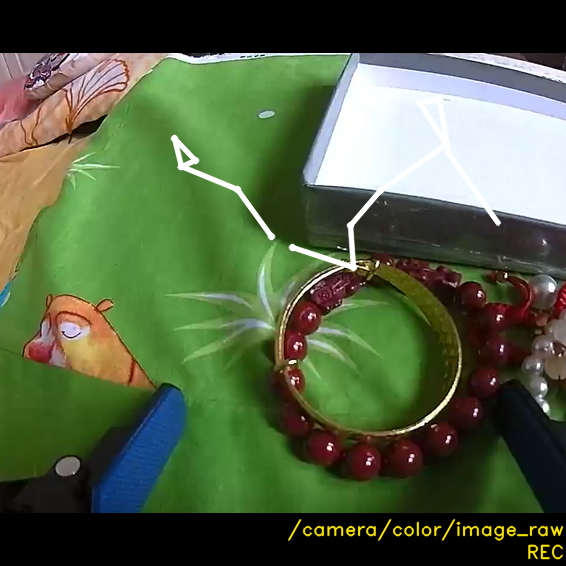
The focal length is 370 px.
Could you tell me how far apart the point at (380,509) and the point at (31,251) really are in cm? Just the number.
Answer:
20.8
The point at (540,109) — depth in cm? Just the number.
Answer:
20.3
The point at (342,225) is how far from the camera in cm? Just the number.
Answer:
13.8
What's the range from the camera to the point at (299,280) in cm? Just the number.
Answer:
14.2
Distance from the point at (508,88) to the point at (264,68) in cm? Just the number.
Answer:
19.8
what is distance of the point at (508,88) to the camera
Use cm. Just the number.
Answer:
20.5
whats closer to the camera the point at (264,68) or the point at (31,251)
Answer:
point at (31,251)
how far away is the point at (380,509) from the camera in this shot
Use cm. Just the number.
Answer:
9.1
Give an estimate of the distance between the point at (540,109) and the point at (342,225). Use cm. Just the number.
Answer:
20.6
